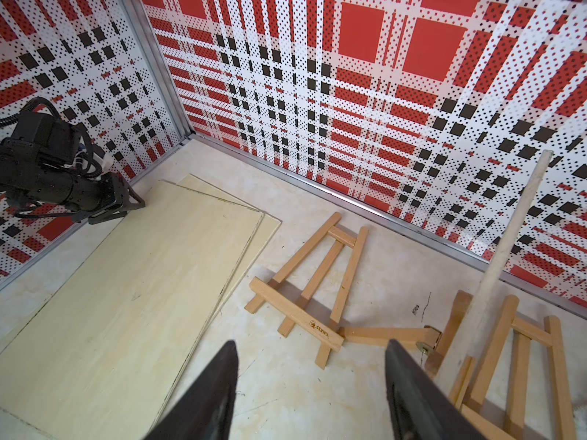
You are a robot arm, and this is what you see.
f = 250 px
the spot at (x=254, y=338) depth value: 454 mm
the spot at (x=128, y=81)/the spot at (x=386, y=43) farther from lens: The spot at (x=128, y=81)
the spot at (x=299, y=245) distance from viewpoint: 560 mm
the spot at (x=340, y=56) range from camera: 429 mm
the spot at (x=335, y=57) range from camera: 436 mm
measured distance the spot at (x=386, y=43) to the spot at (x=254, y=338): 515 mm
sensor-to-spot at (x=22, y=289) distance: 517 mm
